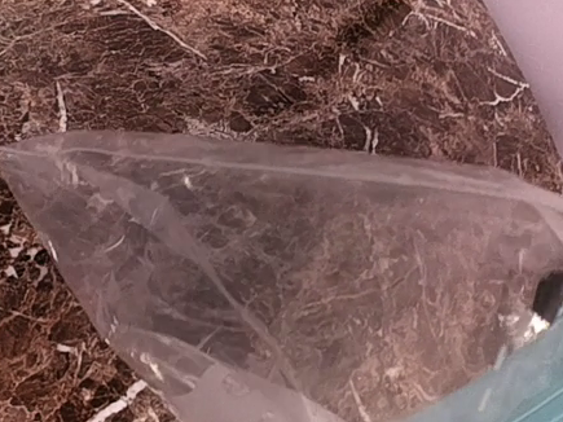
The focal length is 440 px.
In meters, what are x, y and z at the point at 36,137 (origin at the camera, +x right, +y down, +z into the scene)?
(-0.142, -0.043, 0.229)

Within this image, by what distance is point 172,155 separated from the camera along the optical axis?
267 mm

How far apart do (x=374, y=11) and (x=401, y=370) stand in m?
0.35

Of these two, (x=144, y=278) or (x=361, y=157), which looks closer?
(x=144, y=278)

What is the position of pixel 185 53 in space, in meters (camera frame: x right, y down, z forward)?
(-0.068, -0.111, 0.297)

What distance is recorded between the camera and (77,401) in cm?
19.6

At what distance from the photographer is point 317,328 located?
275 mm

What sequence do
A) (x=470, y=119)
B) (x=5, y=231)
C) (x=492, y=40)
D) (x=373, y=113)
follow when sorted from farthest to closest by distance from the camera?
(x=492, y=40) > (x=470, y=119) > (x=373, y=113) > (x=5, y=231)

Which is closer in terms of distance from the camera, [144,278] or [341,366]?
[144,278]

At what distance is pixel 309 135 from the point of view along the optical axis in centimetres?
32.7

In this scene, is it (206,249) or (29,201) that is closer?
(29,201)

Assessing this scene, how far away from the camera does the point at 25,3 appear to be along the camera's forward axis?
9.69 inches

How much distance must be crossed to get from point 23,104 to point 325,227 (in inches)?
8.32

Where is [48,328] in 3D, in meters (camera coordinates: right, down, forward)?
(-0.120, 0.059, 0.202)

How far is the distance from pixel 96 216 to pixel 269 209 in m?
0.11

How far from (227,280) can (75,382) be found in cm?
10.5

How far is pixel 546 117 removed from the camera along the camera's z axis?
62.4 cm

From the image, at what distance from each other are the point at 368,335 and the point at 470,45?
420mm

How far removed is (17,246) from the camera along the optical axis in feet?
0.68

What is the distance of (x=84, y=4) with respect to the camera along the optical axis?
10.57 inches

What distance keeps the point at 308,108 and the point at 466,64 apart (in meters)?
0.28

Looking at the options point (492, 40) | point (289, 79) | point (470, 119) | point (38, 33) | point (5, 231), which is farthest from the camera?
point (492, 40)

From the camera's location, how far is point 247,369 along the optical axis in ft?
0.81
